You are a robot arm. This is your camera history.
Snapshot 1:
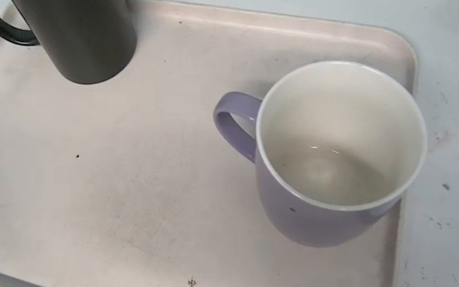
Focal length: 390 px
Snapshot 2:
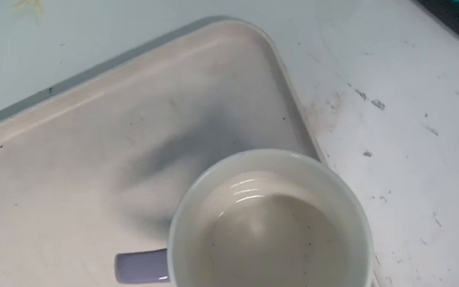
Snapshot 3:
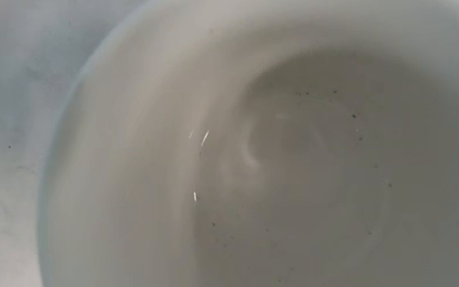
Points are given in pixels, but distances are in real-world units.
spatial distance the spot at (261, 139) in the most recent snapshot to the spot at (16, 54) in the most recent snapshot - 11.1 cm
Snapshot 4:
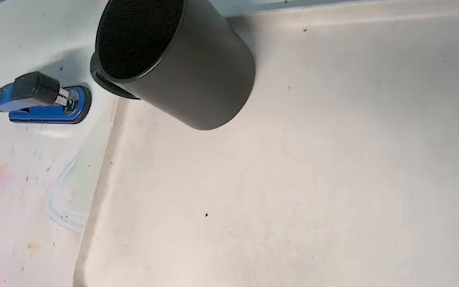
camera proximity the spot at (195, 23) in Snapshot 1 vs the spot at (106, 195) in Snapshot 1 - The spot at (106, 195) in Snapshot 1
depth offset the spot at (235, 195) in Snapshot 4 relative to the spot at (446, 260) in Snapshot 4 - 7.7 cm
